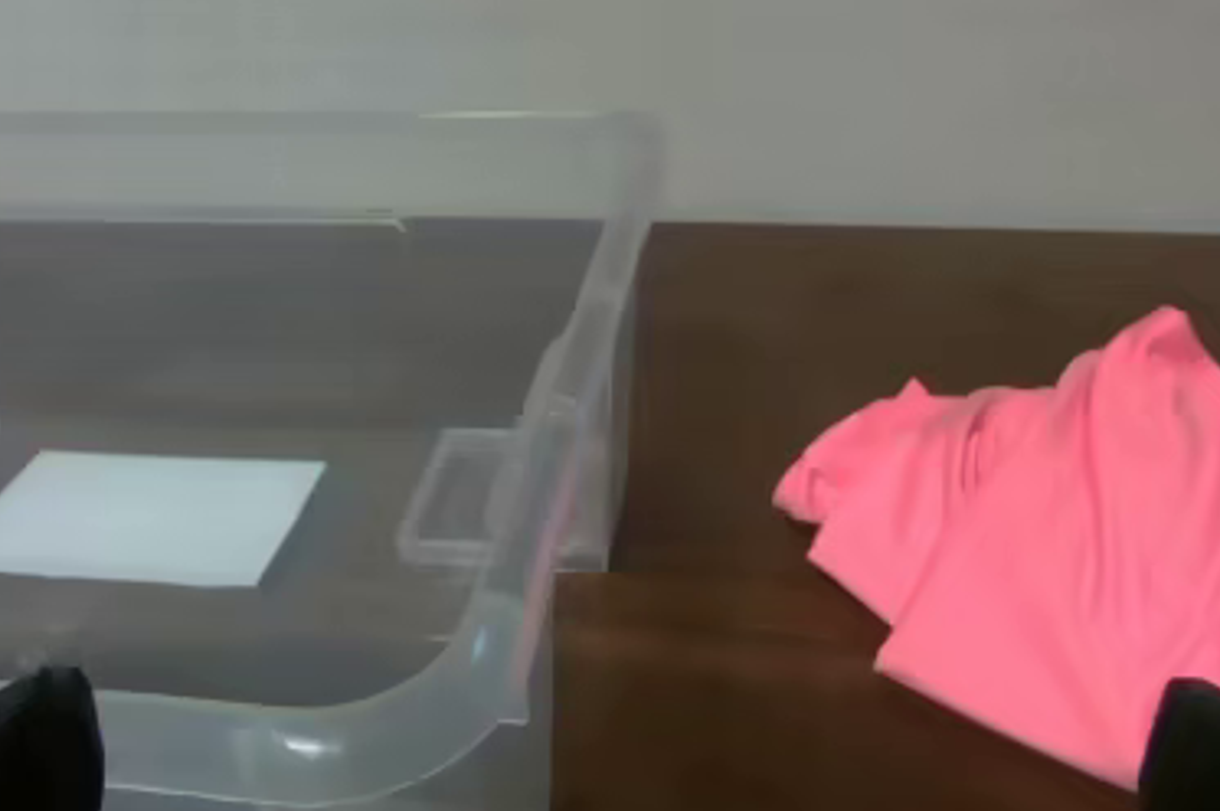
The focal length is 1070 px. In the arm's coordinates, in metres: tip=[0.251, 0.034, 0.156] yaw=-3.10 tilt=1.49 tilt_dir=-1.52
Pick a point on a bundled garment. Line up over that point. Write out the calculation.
Bundled garment: at (1097, 534)
Going straight down, the gripper lands: below the picture
Error right in the picture ~ 0.125 m
Error up in the picture ~ 0.176 m
Picture right, in the arm's axes = (cos(yaw), sin(yaw)) = (cos(-3.10), sin(-3.10)) = (-0.999, -0.042)
Picture up, in the arm's axes = (-sin(yaw), cos(yaw)) = (0.042, -0.999)
Move = error right * picture right + error up * picture up = 0.125 * (-0.999, -0.042) + 0.176 * (0.042, -0.999) = (-0.117, -0.181) m
Goal = tip + move = (0.251, 0.034) + (-0.117, -0.181) = (0.134, -0.147) m
Length of the move = sqrt((-0.117)**2 + (-0.181)**2) = 0.216 m
Lined up to begin with (within 0.02 m)? 0.216 >= 0.02, so no
